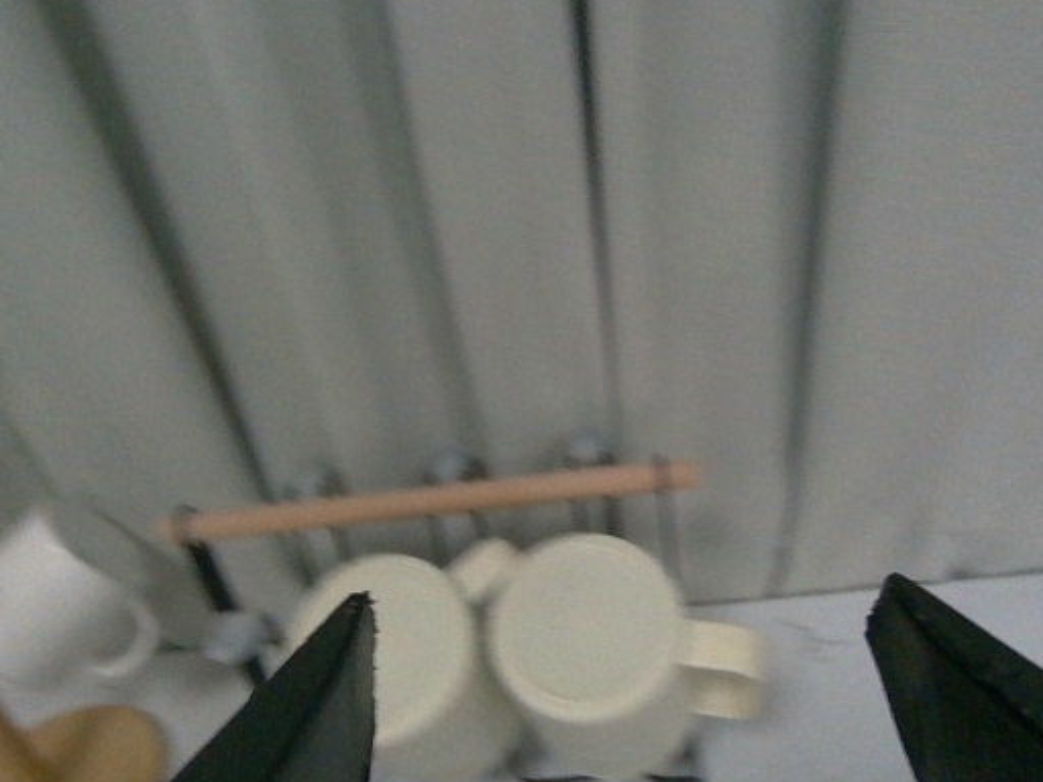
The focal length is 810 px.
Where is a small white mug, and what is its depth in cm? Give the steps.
Location: (447, 723)
Opposite edges: (400, 554), (408, 778)
Apparent size = √((408 − 400)² + (778 − 554)²) = 224 px
Actual size ≈ 9.1 cm
Depth = focal length × actual size / apparent size = 810 × 9.1 / 224 = 32.9 cm
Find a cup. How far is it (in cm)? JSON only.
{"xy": [599, 658], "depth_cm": 29.8}
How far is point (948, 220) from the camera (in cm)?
34.3
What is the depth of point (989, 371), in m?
0.392
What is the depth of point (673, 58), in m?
0.307
